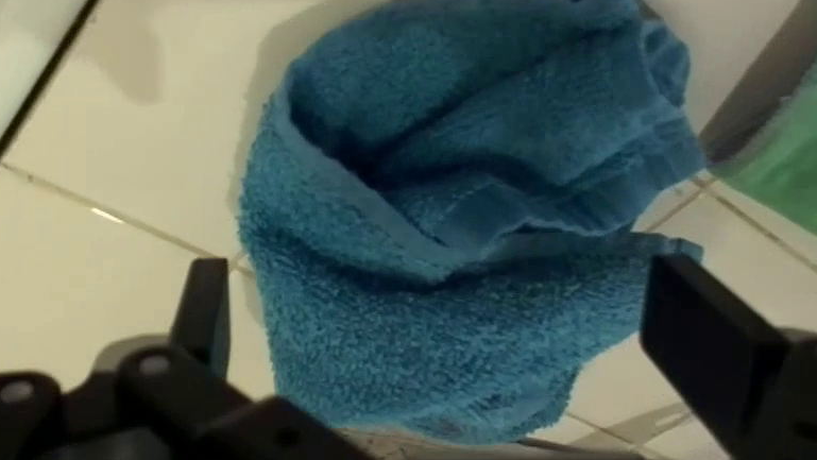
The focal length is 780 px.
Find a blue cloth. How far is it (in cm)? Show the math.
Location: (476, 137)
Opposite edges: (260, 290), (692, 134)
Apparent size = sqrt((692 - 260)**2 + (290 - 134)**2) = 459 px
Real size ~ 12.4 cm
Depth = focal length * real size / apparent size = 780 * 12.4 / 459 = 21.1 cm
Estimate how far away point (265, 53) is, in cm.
21.1
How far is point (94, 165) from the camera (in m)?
0.231
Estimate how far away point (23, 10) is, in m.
0.200
